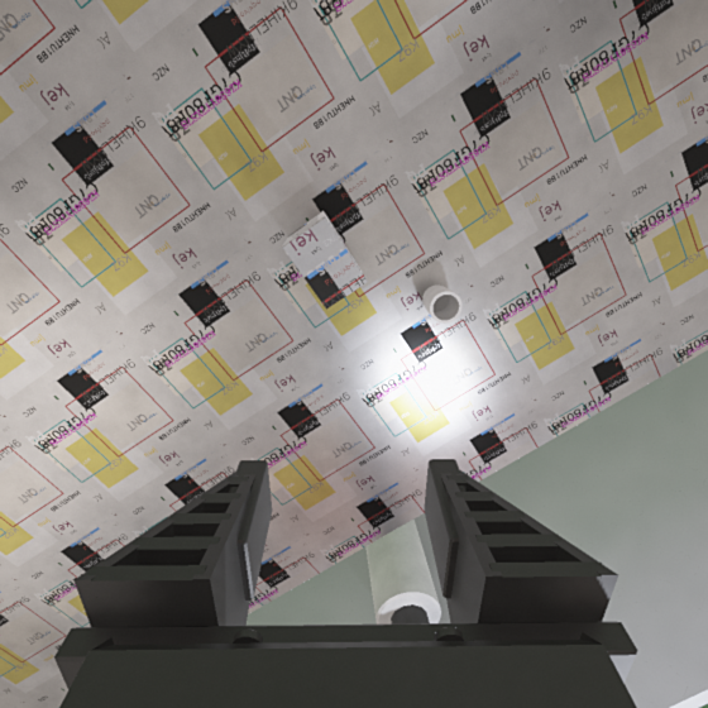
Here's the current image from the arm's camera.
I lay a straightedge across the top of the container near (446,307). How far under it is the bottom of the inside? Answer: Approx. 3 cm
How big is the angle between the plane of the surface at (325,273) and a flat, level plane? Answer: Approx. 0 degrees
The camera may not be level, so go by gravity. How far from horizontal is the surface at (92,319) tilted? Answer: Approx. 0 degrees
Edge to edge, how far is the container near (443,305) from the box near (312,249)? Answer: Approx. 8 cm
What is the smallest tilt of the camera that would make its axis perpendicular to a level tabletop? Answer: Approx. 21 degrees
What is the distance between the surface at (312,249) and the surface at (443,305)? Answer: Approx. 18 cm
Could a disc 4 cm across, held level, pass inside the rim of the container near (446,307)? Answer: No
